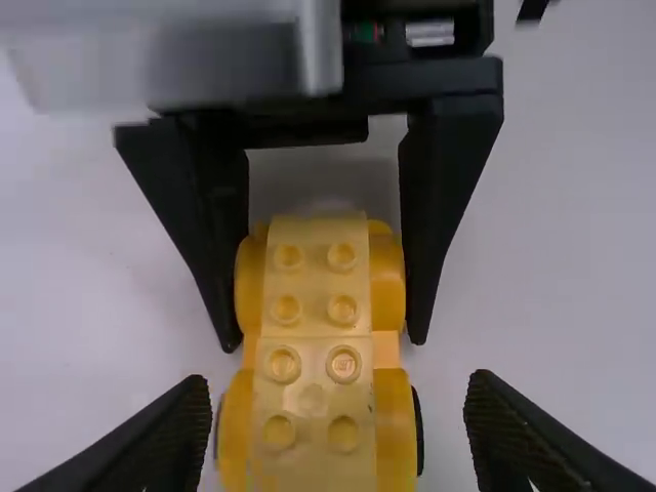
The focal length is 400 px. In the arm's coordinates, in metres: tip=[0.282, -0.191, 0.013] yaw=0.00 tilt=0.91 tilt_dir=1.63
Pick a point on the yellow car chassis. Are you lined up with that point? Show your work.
Yellow car chassis: at (386, 354)
Spot straight below the gripper: (340, 397)
Gap right in the image ~ 0.013 m
Gap up in the image ~ 0.014 m
Image right, in the arm's axes = (cos(yaw), sin(yaw)) = (cos(0.00), sin(0.00)) = (1.000, 0.000)
Image up, in the arm's axes = (-sin(yaw), cos(yaw)) = (0.000, 1.000)
Move = gap right * image right + gap up * image up = 0.013 * (1.000, 0.000) + 0.014 * (0.000, 1.000) = (0.013, 0.014) m
Target = tip + move = (0.282, -0.191) + (0.013, 0.014) = (0.295, -0.177) m
Distance to move = sqrt(0.013**2 + 0.014**2) = 0.019 m
Lined up (within 0.02 m)? 0.019 < 0.02, so yes
